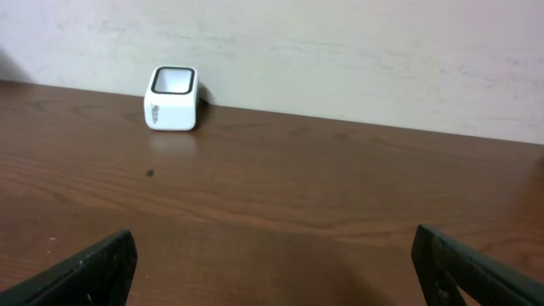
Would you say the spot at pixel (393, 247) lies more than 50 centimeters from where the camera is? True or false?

false

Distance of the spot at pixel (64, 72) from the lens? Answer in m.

Around 0.613 meters.

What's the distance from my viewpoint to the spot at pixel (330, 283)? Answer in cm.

It's about 26.6 centimeters away.

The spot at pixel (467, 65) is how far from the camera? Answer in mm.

I'd estimate 500 millimeters.

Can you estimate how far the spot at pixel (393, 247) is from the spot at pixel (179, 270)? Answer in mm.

roughly 230 millimeters

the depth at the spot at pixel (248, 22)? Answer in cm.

Roughly 51.3 centimeters from the viewpoint.

